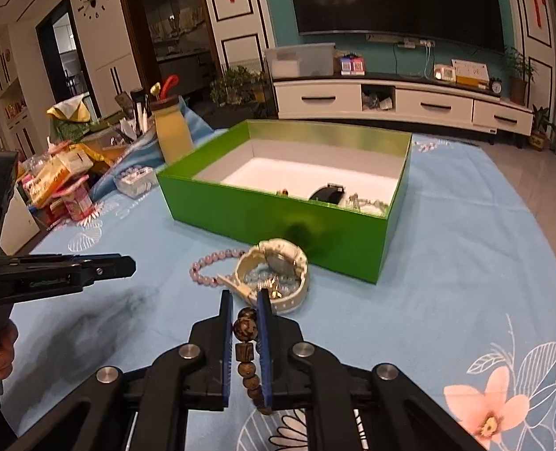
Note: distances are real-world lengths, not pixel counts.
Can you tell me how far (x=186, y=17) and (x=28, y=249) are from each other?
425.6cm

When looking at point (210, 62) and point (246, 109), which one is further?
point (210, 62)

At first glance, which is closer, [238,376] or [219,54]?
[238,376]

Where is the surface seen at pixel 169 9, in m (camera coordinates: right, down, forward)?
(-1.538, -3.353, 2.952)

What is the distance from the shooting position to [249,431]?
0.14 metres

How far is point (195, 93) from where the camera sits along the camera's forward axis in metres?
3.29

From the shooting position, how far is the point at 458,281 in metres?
0.22

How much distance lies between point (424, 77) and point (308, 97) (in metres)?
0.90

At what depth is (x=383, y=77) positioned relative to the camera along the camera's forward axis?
155.1cm

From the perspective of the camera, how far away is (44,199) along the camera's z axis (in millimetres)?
365

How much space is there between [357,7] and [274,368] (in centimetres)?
217.6

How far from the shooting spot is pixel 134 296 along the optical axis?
0.25 metres

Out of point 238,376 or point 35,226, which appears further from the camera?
point 35,226

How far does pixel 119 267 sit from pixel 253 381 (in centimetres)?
16.2

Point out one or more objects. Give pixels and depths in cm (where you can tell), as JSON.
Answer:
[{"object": "brown wooden bead bracelet", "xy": [244, 350]}, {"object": "flowered blue cloth", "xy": [472, 295], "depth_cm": 20.0}, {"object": "box", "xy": [282, 211], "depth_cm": 23.9}]

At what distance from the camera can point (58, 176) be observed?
357 millimetres

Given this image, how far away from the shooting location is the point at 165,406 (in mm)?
47

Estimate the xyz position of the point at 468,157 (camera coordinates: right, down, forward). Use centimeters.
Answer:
(36.9, -12.8, 41.5)
